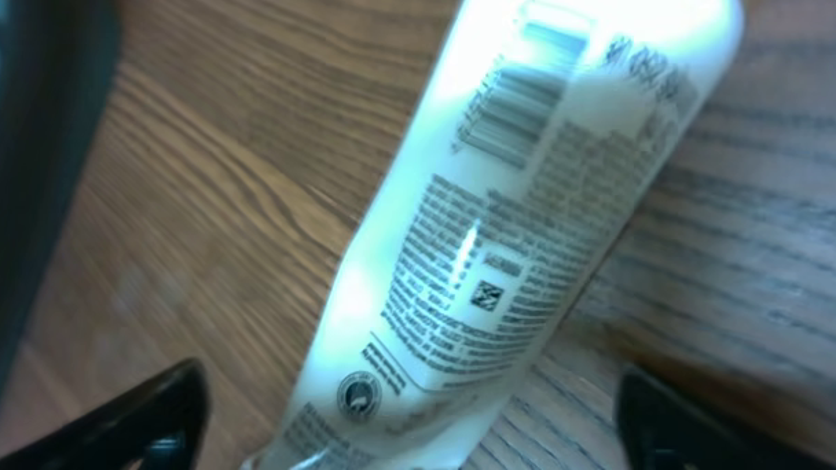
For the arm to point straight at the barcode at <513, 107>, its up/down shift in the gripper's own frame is 5.9 cm up.
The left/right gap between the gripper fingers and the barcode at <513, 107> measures 1.6 cm to the right.
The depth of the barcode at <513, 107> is 6.8 cm.
